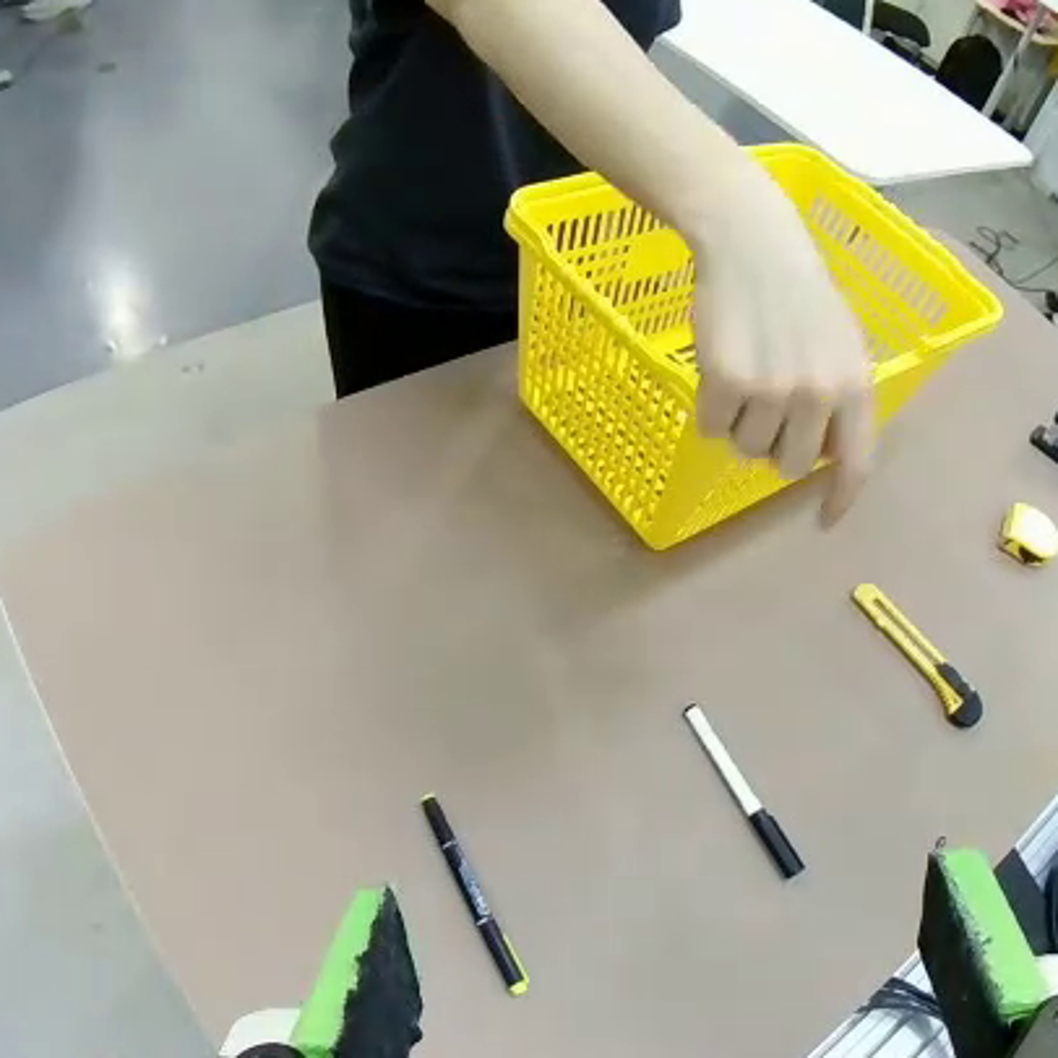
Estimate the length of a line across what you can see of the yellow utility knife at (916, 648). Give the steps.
Physical size ~ 14.4 cm
Edges: (864, 584), (975, 722)
Size in the image = sqrt((975 - 864)**2 + (722 - 584)**2) = 177 px
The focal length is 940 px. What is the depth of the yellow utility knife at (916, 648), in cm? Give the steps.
Distance from the camera = focal length * physical size / size in the image = 940 * 14.4 / 177 = 76.5 cm
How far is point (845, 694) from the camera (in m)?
0.699
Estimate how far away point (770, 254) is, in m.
0.424
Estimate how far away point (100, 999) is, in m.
1.137
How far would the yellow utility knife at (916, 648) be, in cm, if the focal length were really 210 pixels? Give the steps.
Distance from the camera = focal length * physical size / size in the image = 210 * 14.4 / 177 = 17.1 cm
